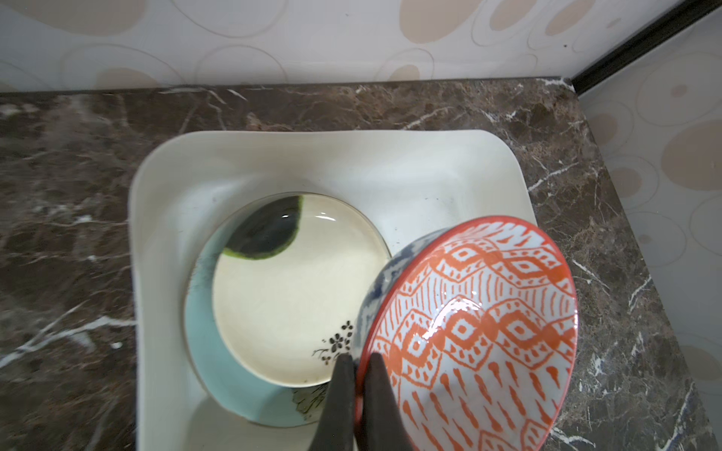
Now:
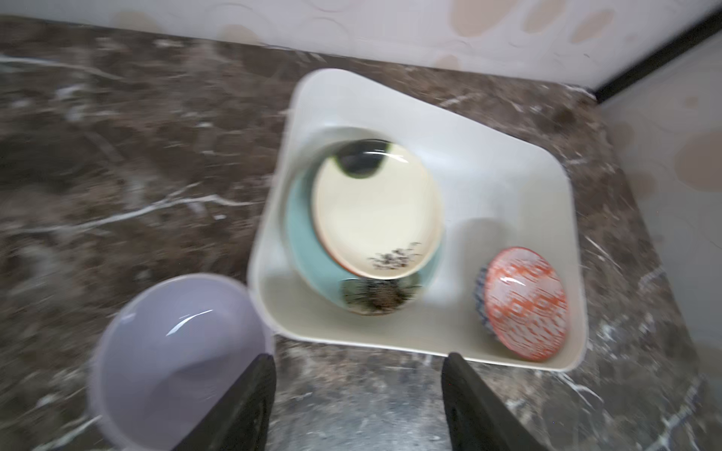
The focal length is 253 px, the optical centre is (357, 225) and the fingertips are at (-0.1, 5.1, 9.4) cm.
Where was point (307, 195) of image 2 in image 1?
[209, 301]
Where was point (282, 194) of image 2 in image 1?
[177, 308]
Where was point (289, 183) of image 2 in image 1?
[185, 287]
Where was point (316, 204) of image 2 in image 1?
[215, 313]
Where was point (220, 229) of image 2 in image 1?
[120, 361]
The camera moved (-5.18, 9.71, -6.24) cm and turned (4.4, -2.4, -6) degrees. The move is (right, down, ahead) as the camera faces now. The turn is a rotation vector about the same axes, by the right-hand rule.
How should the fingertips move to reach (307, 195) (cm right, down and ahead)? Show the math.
In image 1: (209, 301)
Lens distortion: small
Corrected for the turn = (209, 301) rotated by (-4.4, 2.4, 6) degrees = (212, 305)
Disparity in y = 305 - 195 = 110 px
Pixels from centre = 305 - 225 = 80 px
Depth = (focal length × move down - pixels from centre × move ahead) / disparity = (253 × 9.71 - 80 × (-6.24)) / 110 = (2456.63 - (-499.2)) / 110 = 2955.83 / 110 = 26.9 cm
Right of the camera ≈ -5.4 cm
Down from the camera ≈ -2.9 cm
From the fingertips = (right, down, depth) - fingertips = (-5.4, -2.9, 26.9) - (-0.1, 5.1, 9.4) = (-5.3, -8.0, 17.5) cm
Would closing now pinch that exact spot? no
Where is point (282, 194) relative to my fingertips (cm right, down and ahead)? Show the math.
In image 1: (177, 308)
Lens distortion: small
Corrected for the turn = (177, 308) rotated by (-4.4, 2.4, 6) degrees = (180, 308)
Disparity in y = 308 - 194 = 114 px
Pixels from centre = 308 - 225 = 83 px
Depth = (focal length × move down - pixels from centre × move ahead) / disparity = (253 × 9.71 - 83 × (-6.24)) / 114 = (2456.63 - (-517.92)) / 114 = 2974.55 / 114 = 26.1 cm
Right of the camera ≈ -7.8 cm
Down from the camera ≈ -3.0 cm
From the fingertips = (right, down, depth) - fingertips = (-7.8, -3.0, 26.1) - (-0.1, 5.1, 9.4) = (-7.7, -8.1, 16.7) cm
Would closing now pinch that exact spot? no
